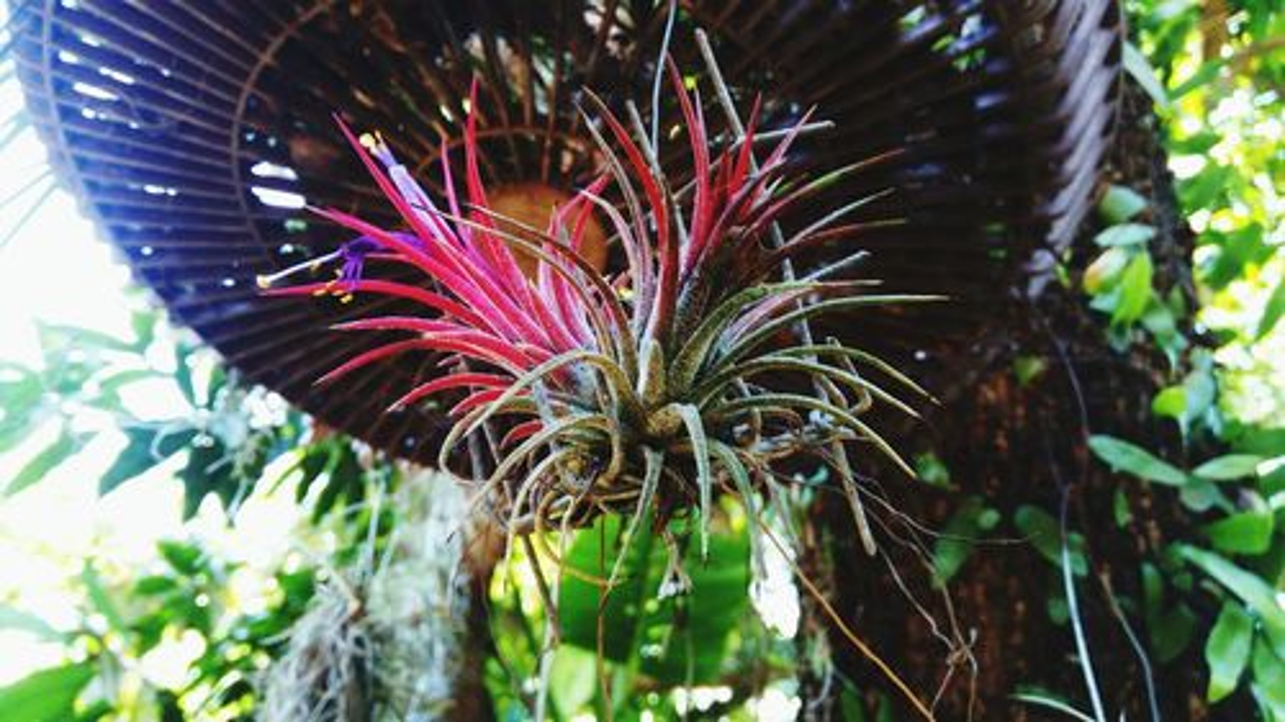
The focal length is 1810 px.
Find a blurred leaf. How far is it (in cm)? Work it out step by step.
Location: (651, 612)
Endpoints: (561, 594), (744, 610)
Apparent size = √((744 − 561)² + (610 − 594)²) = 184 px
True size ≈ 12.0 cm
Distance = focal length × true size / apparent size = 1810 × 12.0 / 184 = 118.0 cm
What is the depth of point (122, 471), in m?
1.197
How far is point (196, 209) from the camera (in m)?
0.820
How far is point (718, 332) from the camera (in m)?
0.675
